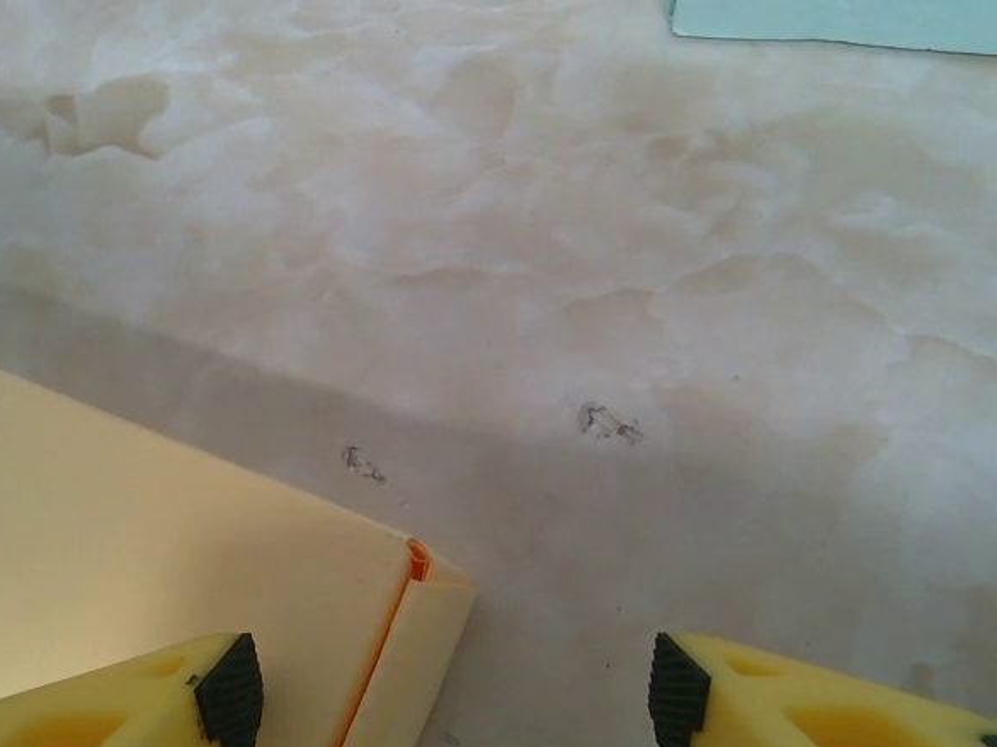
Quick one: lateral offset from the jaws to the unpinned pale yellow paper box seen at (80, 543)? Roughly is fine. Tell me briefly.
Should be 6 centimetres to the left.

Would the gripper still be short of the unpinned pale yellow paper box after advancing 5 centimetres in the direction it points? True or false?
false

